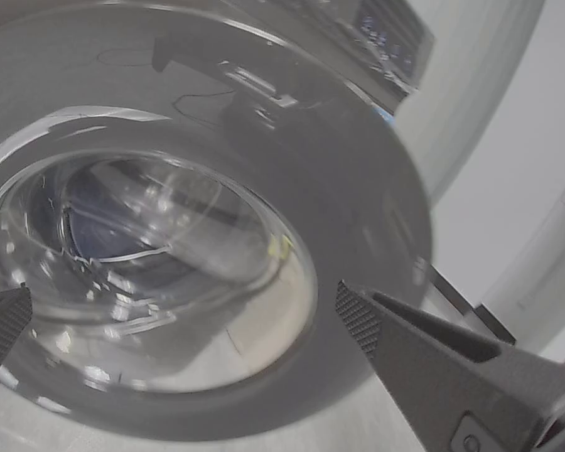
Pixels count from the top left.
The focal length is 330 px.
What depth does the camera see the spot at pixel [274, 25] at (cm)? About 25.4 cm from the camera.
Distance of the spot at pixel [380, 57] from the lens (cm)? Its depth is about 34.8 cm.
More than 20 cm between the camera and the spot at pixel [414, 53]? yes
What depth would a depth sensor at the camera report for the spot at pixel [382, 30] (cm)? The depth is 32.8 cm.
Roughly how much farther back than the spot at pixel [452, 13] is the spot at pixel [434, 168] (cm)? Depth difference is 83.8 cm.
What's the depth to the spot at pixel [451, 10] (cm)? Maybe 119.0 cm.
